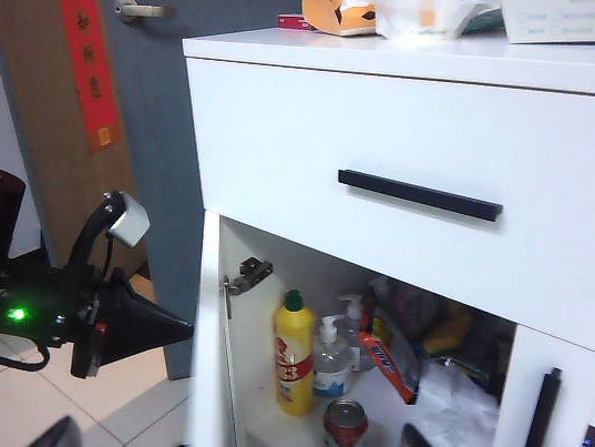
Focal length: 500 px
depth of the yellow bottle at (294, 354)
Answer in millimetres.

799 mm.

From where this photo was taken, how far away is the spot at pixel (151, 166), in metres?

1.305 m.

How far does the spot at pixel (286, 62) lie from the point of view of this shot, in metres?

0.486 m.

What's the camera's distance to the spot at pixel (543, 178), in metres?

0.362 m.

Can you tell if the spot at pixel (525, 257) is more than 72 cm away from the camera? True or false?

False.

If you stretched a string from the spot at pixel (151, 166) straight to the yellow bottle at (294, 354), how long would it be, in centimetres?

72.3 cm.

